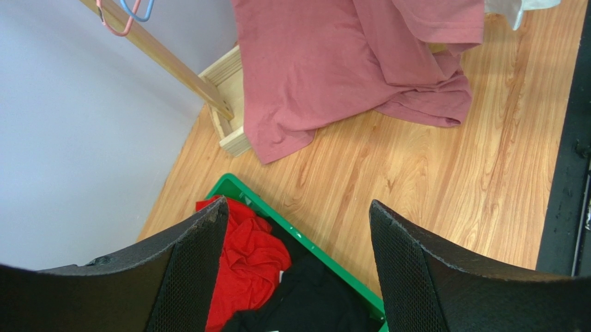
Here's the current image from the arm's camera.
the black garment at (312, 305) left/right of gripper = Right.
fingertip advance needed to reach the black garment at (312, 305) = 4 centimetres.
